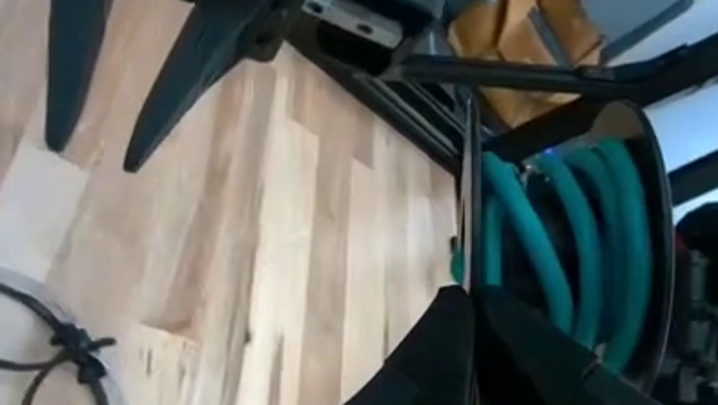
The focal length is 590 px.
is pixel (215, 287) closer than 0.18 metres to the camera no
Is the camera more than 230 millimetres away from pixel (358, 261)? yes
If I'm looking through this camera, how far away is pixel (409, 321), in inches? 22.1 inches
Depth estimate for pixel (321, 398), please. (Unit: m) 0.441 metres
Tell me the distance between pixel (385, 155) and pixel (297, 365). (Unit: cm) 26.8 centimetres
